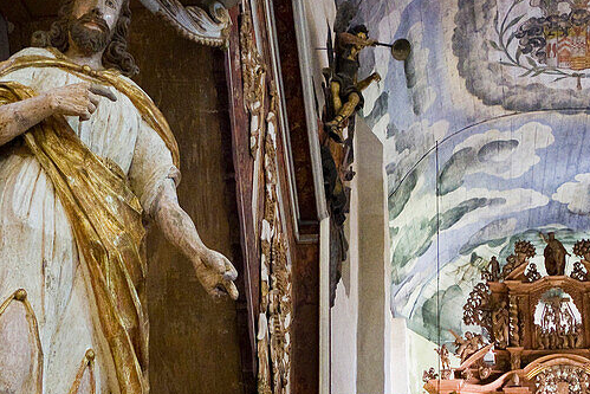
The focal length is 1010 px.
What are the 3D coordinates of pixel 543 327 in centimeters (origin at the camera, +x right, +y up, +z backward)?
(388, -203, -1543)

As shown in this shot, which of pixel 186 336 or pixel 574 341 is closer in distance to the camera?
pixel 186 336

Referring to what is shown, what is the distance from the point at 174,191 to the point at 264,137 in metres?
1.31

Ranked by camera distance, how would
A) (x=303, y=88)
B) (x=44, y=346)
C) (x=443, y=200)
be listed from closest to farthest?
(x=44, y=346), (x=303, y=88), (x=443, y=200)

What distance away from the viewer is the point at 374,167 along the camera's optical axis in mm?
10543

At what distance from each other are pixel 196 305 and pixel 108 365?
89 centimetres

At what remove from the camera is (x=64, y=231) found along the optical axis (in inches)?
91.8

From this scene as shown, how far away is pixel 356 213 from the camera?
977 centimetres

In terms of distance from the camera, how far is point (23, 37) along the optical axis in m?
3.52

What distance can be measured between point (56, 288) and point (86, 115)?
0.39 metres

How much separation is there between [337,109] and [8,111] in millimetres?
4711

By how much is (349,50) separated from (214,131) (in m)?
4.28

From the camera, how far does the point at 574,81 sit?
1267 centimetres

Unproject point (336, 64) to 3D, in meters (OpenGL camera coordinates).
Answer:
(0.30, 0.95, -7.31)

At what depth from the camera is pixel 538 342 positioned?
1524 centimetres

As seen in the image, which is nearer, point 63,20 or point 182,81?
point 63,20

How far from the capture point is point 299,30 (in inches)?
196

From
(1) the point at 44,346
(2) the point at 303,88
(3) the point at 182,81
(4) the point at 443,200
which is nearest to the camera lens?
(1) the point at 44,346

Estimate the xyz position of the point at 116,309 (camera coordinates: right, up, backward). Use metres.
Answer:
(-0.41, -0.26, -2.35)

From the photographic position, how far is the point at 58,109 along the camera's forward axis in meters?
2.31

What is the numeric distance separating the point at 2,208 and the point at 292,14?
9.66ft

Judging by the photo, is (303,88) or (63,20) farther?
(303,88)

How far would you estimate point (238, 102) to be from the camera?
3326 mm
